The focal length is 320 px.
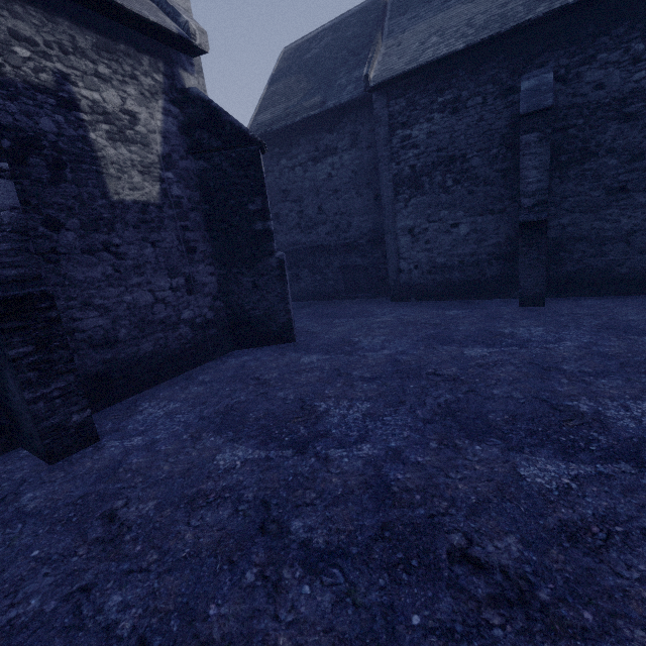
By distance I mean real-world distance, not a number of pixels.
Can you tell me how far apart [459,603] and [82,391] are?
5033 millimetres

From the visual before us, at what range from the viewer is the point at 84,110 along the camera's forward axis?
221 inches

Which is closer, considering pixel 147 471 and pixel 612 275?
pixel 147 471

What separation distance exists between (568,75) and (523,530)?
10.5 metres

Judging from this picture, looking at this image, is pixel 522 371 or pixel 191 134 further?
pixel 191 134

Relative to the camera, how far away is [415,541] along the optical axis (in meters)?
2.54

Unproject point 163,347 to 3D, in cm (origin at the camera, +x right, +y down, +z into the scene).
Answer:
(-340, 53, 686)

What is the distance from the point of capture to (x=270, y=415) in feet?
15.9

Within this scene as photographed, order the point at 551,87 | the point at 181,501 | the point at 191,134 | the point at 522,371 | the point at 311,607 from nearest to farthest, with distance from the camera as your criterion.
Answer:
the point at 311,607 → the point at 181,501 → the point at 522,371 → the point at 191,134 → the point at 551,87

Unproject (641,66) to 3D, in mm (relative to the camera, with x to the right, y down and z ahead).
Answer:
(7233, -5834, 7336)

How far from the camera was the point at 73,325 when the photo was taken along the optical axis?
5.50 m

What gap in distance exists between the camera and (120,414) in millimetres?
5605

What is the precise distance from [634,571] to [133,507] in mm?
4191

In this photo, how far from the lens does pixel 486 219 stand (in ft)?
31.9

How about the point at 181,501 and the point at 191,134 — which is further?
the point at 191,134

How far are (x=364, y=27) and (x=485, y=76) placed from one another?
657 centimetres

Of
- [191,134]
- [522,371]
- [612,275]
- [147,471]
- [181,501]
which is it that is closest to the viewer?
[181,501]

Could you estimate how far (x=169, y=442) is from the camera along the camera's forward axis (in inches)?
176

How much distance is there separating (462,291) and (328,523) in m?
9.42

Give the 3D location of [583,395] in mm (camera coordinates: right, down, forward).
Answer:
(3408, 943, 4219)

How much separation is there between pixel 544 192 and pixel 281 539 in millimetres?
9369

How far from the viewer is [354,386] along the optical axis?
5.43 meters

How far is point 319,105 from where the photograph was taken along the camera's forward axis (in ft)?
38.3
